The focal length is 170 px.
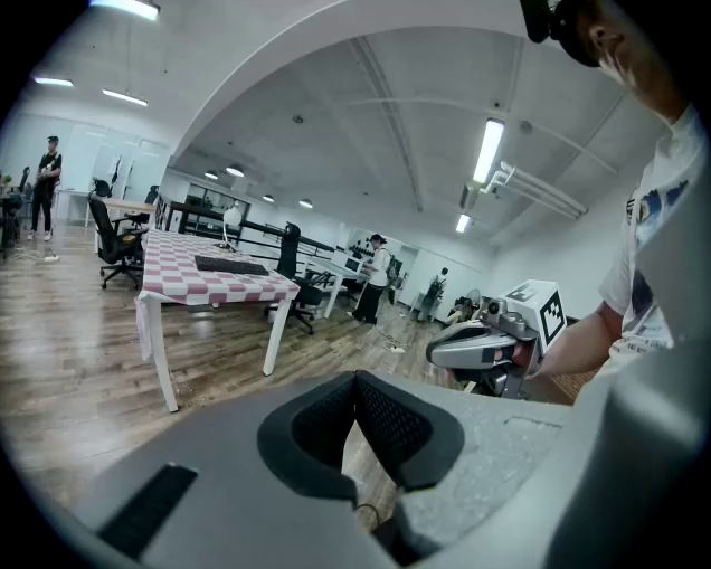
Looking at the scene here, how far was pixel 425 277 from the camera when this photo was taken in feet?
17.820

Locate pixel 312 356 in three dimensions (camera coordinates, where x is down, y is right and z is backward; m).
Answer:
(0.742, -0.445, -1.640)

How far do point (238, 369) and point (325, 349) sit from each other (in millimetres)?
952

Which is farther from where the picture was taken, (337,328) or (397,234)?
(397,234)

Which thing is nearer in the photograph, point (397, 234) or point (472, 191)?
point (472, 191)

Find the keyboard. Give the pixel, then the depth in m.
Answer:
[233,265], 0.859 m

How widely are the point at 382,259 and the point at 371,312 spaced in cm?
101.8

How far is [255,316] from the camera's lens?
1.876 meters

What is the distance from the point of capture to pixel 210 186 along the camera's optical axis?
5298 millimetres

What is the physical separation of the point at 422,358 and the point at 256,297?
2546 mm

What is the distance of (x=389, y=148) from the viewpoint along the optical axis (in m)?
2.944

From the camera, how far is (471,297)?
4.756m

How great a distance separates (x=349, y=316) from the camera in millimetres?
3019

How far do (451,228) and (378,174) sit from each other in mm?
2984

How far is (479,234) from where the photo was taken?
14.777 feet

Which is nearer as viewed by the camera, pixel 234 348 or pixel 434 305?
pixel 234 348

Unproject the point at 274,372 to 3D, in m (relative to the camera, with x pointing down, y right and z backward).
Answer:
(0.734, -0.673, -1.229)

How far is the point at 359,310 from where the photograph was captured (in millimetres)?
3138
